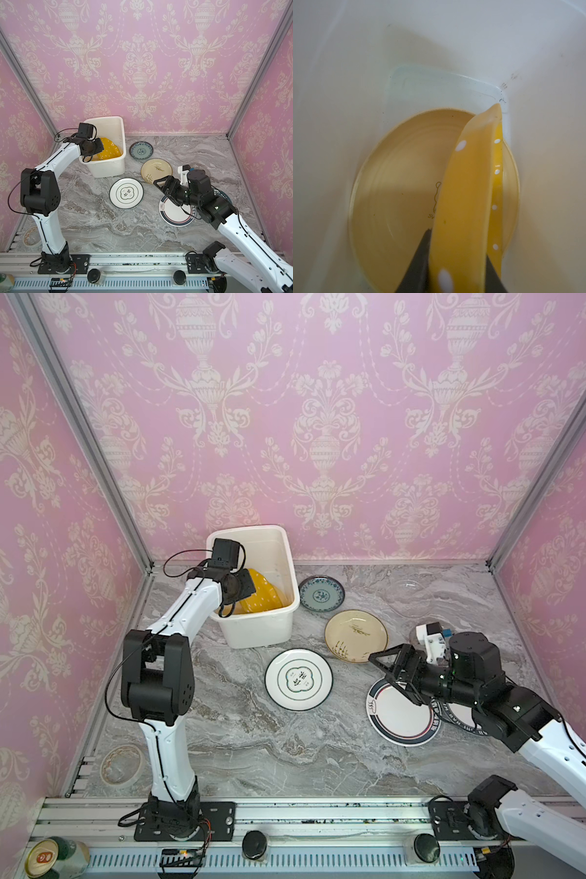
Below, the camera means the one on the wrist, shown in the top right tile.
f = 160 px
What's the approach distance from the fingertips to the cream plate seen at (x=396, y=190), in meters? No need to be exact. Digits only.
0.07

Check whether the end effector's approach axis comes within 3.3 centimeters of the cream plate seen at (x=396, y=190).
No

